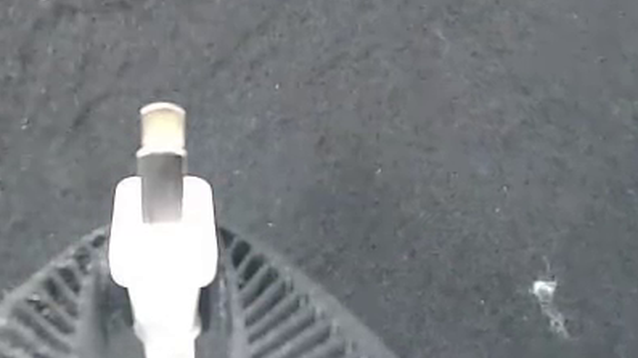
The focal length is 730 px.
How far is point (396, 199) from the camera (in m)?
0.19
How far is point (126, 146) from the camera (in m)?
0.19
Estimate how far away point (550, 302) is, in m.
0.18
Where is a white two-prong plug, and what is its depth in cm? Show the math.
Position in the image: (166, 328)
Opposite edges: (110, 252), (215, 263)
Span in the image = √((215 − 110)² + (263 − 252)²) = 106 px
Real span ≈ 1.7 cm
Depth = focal length × real span ÷ span in the image = 730 × 1.7 ÷ 106 = 11.7 cm
